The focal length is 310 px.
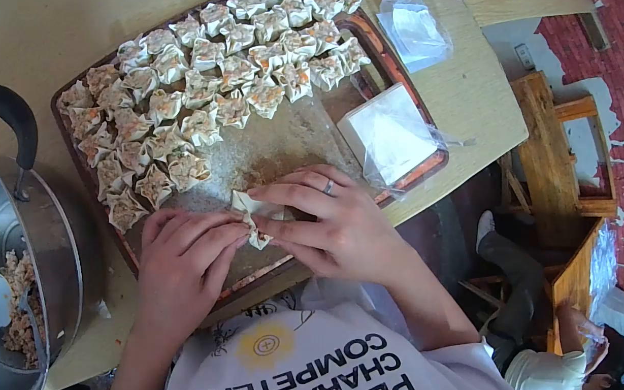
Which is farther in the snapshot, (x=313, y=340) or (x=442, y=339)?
(x=442, y=339)

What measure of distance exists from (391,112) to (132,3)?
0.333 meters

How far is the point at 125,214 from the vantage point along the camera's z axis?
0.250 m

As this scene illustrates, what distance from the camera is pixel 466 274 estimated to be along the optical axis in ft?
5.164

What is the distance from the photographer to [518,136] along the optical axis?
416 mm

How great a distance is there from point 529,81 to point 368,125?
1.413m

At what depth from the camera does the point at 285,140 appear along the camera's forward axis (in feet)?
1.016

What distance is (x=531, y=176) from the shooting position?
1.319 m

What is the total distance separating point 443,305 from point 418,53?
31.0cm

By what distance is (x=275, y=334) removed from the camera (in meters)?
0.253

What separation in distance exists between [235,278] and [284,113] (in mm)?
173

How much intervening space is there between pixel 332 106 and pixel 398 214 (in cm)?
14.3

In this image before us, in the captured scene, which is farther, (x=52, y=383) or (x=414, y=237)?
(x=414, y=237)

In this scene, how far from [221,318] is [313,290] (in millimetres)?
109

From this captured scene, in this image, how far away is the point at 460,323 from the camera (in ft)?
1.088

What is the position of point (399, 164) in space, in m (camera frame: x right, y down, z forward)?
(0.088, -0.032, 0.305)

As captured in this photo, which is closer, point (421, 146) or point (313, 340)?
point (313, 340)

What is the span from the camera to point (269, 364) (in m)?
0.226

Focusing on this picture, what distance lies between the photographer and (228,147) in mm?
295

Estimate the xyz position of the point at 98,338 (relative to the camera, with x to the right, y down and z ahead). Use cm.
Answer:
(-23.9, 16.2, 26.5)

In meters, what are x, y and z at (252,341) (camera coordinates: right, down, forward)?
(-0.049, 0.129, 0.249)
